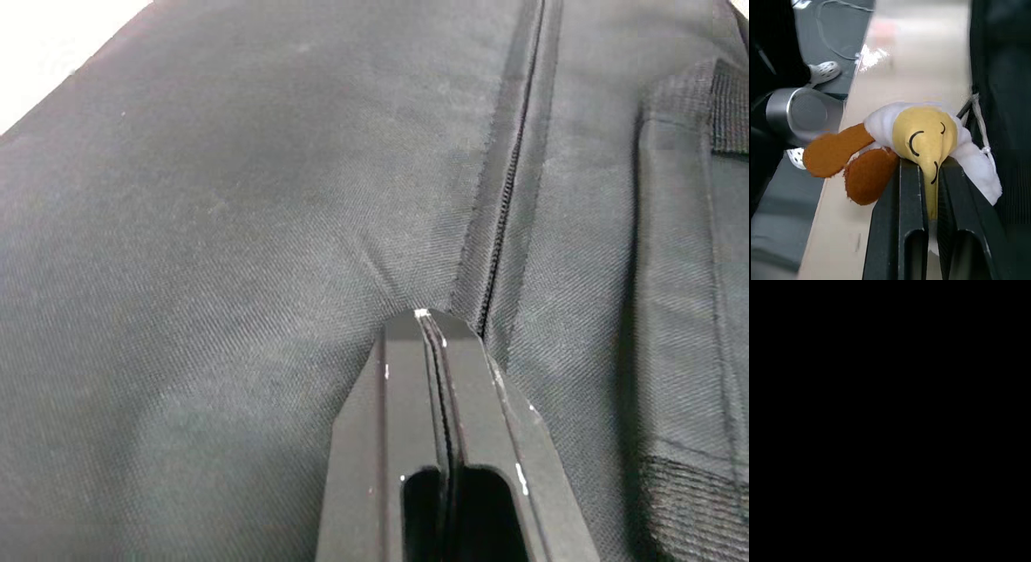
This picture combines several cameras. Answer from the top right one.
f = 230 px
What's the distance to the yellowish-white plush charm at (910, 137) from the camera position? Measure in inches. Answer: 3.2 in
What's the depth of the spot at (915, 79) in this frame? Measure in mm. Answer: 202 mm
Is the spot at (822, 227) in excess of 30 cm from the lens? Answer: No
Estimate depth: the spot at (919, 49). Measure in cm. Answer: 21.9 cm
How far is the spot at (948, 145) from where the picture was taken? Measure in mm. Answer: 86 mm
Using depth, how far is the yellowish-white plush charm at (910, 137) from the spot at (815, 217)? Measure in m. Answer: 0.115 m
